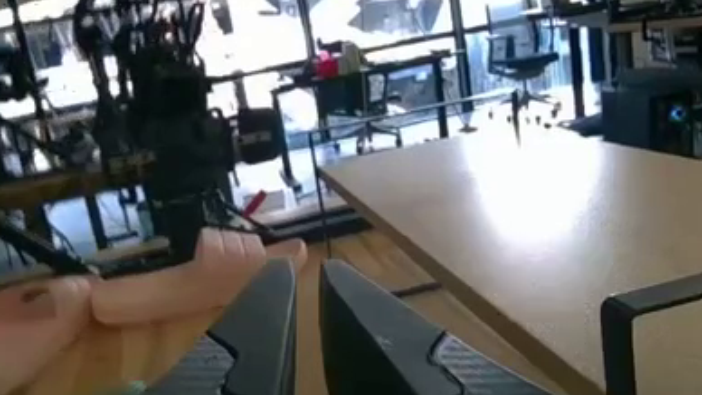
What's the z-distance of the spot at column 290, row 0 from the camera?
4.53 metres
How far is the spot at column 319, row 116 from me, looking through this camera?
4.85 metres
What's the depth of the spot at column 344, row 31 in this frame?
4.72 metres
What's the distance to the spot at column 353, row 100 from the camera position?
4.89 metres
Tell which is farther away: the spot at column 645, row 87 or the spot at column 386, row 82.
the spot at column 386, row 82
